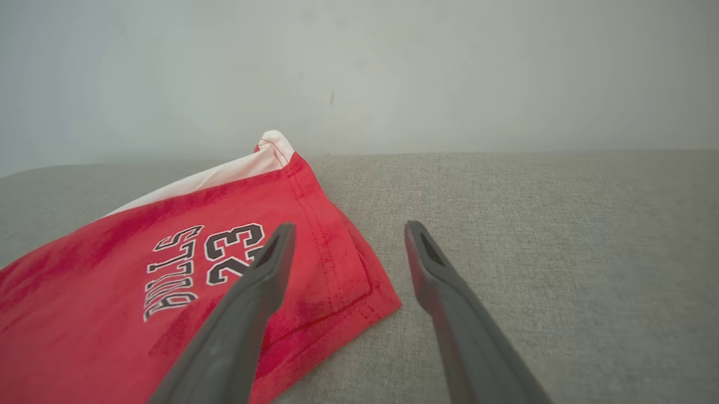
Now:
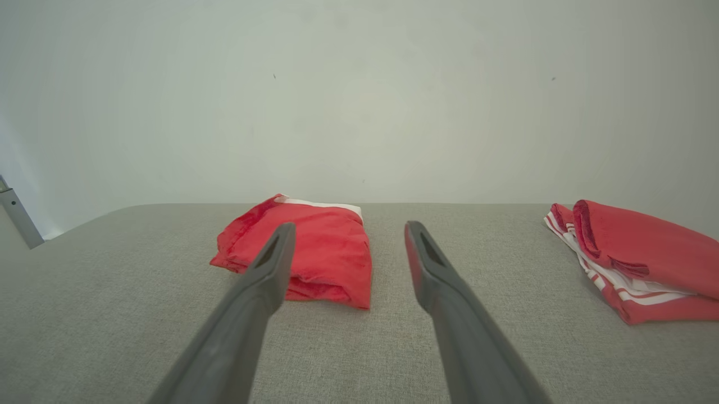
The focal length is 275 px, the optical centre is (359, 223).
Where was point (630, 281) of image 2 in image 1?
out of view
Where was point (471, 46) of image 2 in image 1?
out of view
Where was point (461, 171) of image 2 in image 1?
[523, 66]
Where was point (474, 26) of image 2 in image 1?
out of view
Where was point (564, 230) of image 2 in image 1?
out of view
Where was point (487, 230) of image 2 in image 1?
[642, 298]
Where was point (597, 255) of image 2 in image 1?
out of view
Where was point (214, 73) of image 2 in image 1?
out of view
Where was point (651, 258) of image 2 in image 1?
out of view
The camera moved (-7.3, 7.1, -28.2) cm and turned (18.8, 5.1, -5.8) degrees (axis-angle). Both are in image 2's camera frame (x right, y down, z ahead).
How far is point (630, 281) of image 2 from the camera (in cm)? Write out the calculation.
Same point in image 1: out of view, so can't triangulate
Depth ≈ 25.6 cm
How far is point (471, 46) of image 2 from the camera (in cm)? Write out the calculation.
Same point in image 1: out of view, so can't triangulate
Depth ≈ 52.1 cm
